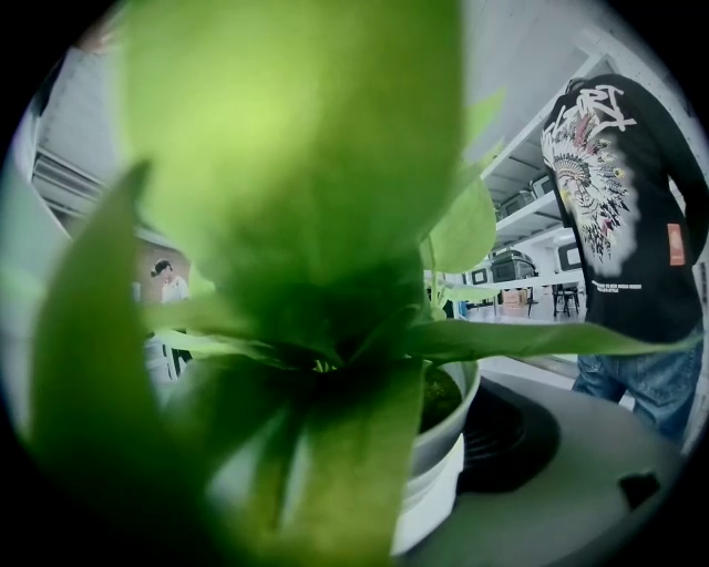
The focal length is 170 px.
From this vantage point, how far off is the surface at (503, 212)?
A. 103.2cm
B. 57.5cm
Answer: A
